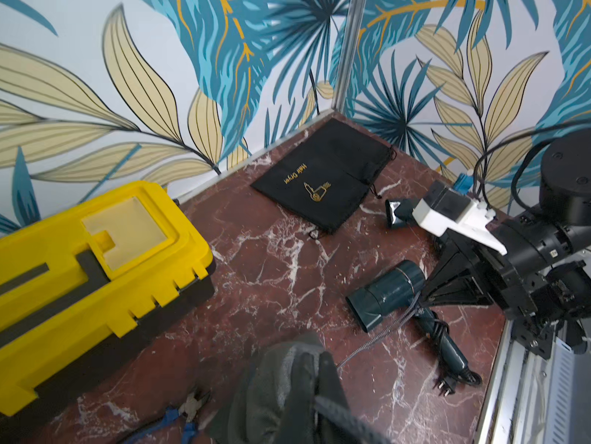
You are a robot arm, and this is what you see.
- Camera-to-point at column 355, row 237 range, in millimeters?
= 591
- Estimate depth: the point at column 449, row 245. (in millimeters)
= 294
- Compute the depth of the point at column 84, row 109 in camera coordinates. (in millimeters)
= 414
